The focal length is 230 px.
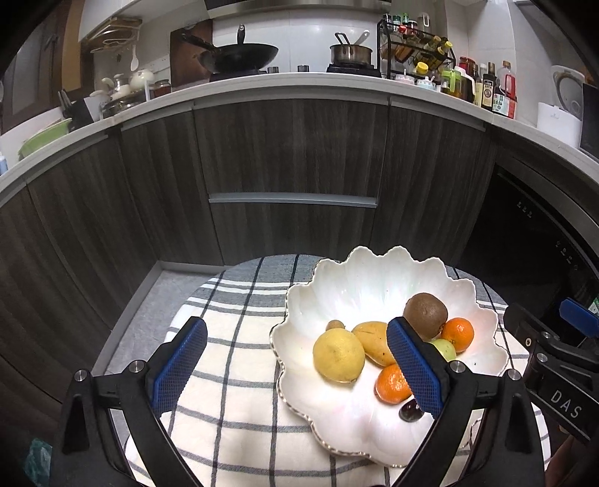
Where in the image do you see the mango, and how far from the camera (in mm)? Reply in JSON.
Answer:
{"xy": [376, 342], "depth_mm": 239}

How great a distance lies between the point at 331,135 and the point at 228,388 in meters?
0.66

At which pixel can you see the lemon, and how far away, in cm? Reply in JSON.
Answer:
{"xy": [338, 355], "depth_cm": 21.3}

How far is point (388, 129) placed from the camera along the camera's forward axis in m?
0.57

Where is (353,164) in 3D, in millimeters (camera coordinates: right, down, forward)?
(176, -273, 662)

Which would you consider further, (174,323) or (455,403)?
(174,323)

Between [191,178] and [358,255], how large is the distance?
675 mm

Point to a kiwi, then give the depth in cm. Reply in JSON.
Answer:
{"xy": [426, 314], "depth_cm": 25.0}

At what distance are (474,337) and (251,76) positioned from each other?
760mm

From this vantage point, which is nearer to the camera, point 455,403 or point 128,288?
point 455,403

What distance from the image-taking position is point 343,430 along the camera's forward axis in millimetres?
176

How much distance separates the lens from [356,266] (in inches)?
12.73

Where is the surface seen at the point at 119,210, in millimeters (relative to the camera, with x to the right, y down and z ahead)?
(-722, -175, 730)

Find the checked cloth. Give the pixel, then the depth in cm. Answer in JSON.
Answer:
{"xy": [231, 337], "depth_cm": 29.3}

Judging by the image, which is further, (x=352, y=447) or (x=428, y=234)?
(x=428, y=234)

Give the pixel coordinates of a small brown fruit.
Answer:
[334, 324]

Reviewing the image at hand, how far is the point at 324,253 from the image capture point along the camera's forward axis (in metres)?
0.88

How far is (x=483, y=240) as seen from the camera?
0.63 metres

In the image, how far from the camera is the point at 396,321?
9.8 cm

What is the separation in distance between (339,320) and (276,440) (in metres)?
0.18

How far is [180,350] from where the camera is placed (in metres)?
0.08

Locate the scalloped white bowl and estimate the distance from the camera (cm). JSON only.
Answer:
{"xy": [374, 277], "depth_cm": 32.5}

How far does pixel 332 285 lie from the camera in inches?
12.21
